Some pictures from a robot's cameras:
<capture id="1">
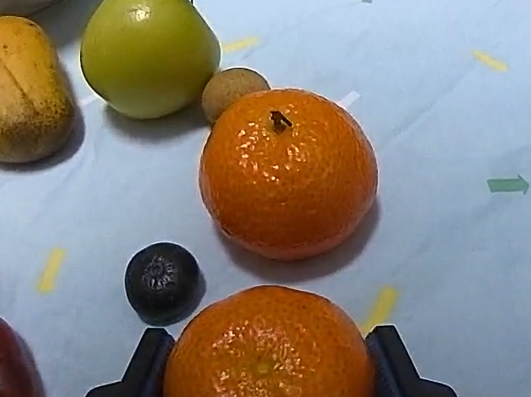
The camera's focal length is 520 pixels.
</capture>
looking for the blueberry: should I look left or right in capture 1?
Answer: left
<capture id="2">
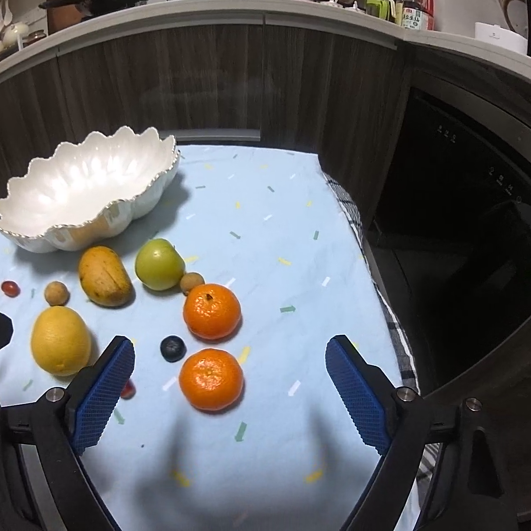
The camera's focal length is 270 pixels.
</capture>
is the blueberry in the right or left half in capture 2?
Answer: left
